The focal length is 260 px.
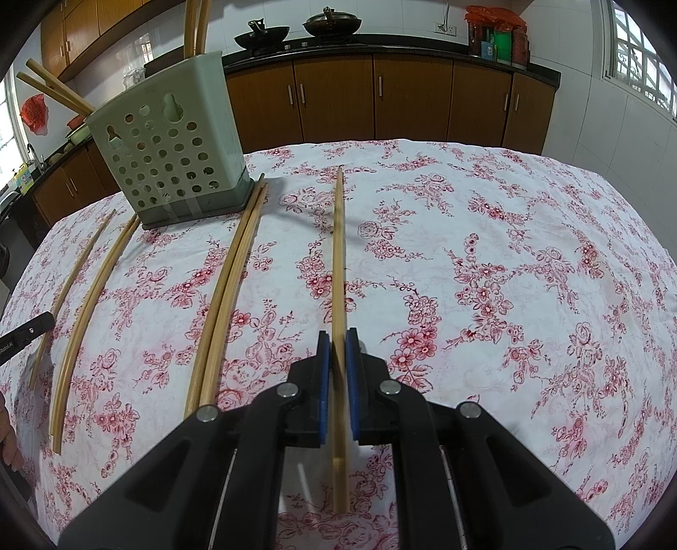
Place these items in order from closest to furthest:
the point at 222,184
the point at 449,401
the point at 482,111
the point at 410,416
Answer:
1. the point at 410,416
2. the point at 449,401
3. the point at 222,184
4. the point at 482,111

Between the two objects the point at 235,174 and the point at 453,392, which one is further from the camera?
the point at 235,174

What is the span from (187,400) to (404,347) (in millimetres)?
121

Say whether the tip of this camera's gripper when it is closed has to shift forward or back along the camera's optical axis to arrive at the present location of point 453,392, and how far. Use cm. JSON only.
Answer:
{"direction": "back", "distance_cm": 2.0}

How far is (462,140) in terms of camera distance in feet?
4.015

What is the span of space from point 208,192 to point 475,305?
8.96 inches

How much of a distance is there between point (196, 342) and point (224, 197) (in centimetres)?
13.4

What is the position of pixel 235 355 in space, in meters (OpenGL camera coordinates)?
(-0.056, -0.044, -0.132)

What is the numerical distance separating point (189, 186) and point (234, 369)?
16.7 centimetres

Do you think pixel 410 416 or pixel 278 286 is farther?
pixel 278 286

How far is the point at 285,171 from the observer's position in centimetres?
26.4

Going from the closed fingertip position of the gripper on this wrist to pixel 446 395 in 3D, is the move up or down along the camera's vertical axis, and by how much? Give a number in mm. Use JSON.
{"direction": "down", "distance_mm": 22}

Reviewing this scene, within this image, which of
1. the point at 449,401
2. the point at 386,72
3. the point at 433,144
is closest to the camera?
the point at 449,401

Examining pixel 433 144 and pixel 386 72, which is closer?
pixel 433 144

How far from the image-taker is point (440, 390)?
112 millimetres

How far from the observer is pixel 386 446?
0.097 m

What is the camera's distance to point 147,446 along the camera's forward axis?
3.65 inches

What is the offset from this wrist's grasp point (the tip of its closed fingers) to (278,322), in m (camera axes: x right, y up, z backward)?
(-0.035, 0.010, -0.015)

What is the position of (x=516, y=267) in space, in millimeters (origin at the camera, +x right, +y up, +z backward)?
(131, 6, -157)

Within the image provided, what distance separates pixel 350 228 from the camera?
0.194 m

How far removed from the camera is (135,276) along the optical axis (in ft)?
0.589

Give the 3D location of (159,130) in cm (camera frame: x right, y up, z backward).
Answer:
(-14.1, 11.6, -14.7)

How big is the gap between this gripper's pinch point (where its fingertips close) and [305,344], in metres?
0.019

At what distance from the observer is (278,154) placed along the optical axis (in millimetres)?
295

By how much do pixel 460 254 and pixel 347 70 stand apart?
4.115ft

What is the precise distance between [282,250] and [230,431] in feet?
0.452

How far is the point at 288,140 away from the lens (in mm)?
1245
